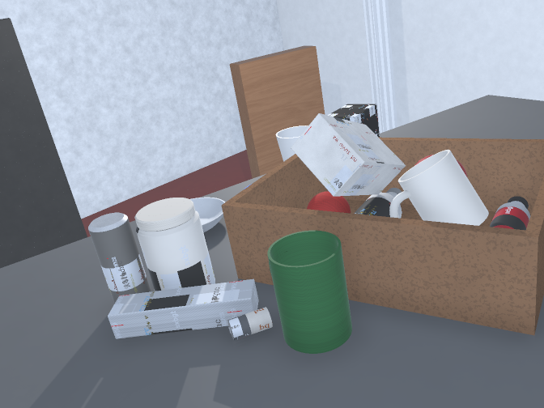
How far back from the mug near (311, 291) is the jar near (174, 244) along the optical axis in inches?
roughly 5.2 in
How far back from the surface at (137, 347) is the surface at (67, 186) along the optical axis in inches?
roughly 77.2 in
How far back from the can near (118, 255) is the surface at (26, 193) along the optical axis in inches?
roughly 72.2 in
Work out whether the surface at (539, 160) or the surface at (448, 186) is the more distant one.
the surface at (539, 160)
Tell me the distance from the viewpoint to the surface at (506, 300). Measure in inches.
roughly 21.6 in
